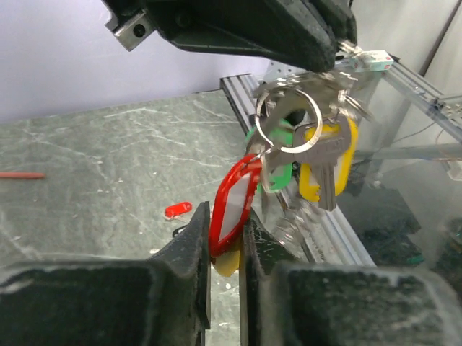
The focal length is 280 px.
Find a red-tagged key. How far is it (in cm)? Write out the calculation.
Position in the image: (238, 187)
Opposite edges: (214, 200), (249, 210)
Size in pixels = √((249 − 214)² + (210 − 200)²) = 36 px
True size ≈ 1.5 cm
Distance from the camera = focal length × true size / size in pixels = 280 × 1.5 / 36 = 11.7 cm
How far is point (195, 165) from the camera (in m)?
0.58
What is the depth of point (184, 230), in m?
0.10
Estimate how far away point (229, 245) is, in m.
0.12
